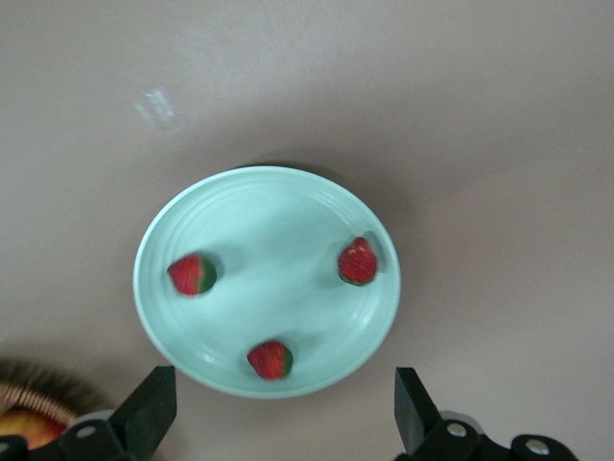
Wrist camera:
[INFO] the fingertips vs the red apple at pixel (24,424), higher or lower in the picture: Higher.
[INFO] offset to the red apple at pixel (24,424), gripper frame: Left by 221 mm, down by 103 mm and forward by 126 mm.
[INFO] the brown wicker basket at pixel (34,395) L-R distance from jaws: Left by 209 mm.
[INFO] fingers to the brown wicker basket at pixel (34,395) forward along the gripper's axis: 122 mm.
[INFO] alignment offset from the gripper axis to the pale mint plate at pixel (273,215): Left by 17 mm and up by 66 mm.
